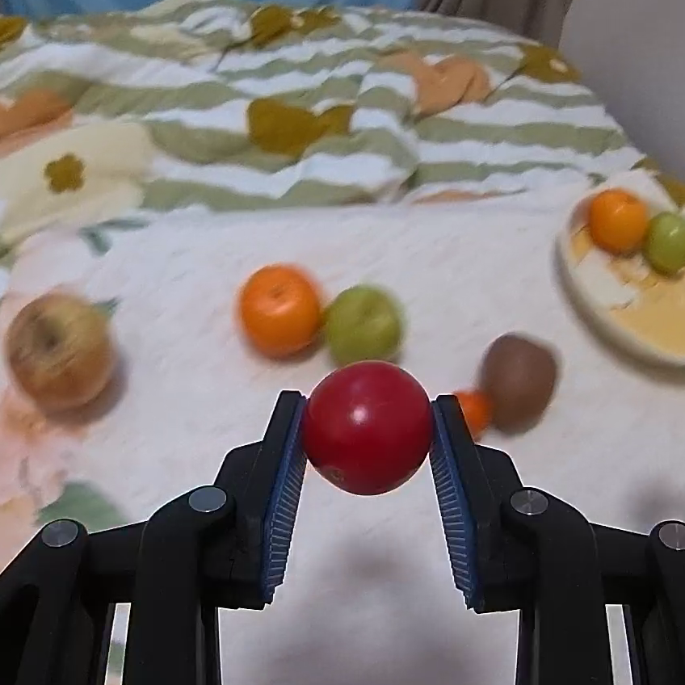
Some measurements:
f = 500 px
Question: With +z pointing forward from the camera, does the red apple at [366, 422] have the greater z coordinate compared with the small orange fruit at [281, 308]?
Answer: no

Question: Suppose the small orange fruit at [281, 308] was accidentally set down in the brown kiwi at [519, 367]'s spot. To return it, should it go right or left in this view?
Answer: left

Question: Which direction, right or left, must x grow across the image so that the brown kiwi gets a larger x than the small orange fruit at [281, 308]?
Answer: right

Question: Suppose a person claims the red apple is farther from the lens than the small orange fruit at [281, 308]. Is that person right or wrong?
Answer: wrong

